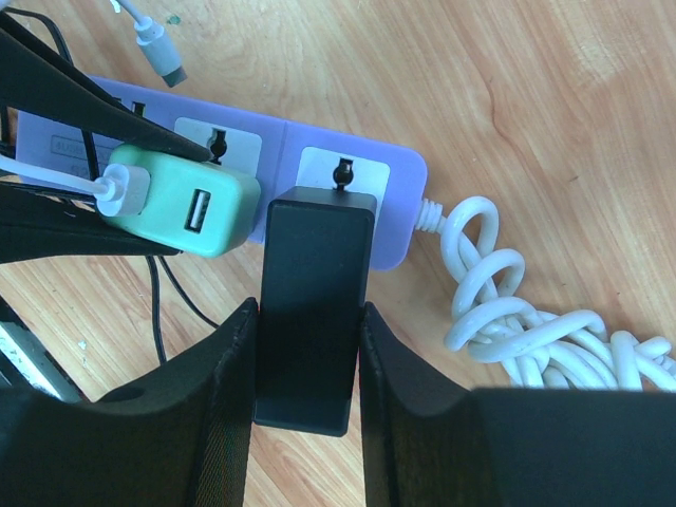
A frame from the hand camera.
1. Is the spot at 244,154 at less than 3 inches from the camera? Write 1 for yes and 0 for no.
0
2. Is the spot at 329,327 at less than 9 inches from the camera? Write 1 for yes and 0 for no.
1
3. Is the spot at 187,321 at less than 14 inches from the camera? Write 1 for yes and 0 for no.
1
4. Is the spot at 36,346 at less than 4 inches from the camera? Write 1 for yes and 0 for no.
0
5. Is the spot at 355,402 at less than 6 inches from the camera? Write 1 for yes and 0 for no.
0
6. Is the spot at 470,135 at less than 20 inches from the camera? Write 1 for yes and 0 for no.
1
